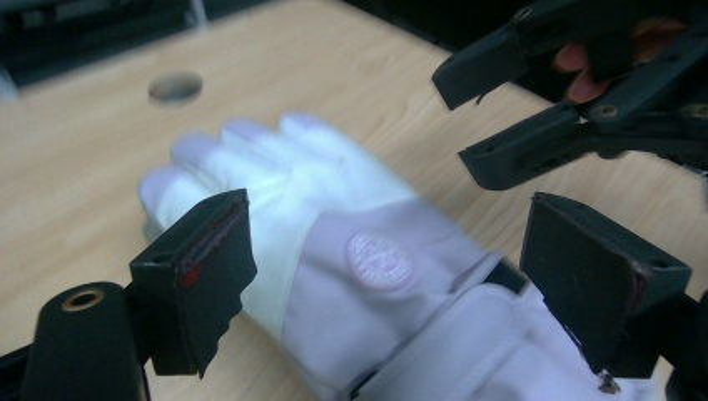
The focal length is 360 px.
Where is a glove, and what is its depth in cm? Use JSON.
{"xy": [364, 288], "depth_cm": 14.8}
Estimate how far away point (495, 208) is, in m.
0.28
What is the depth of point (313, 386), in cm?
15.4
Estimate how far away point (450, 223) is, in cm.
18.9
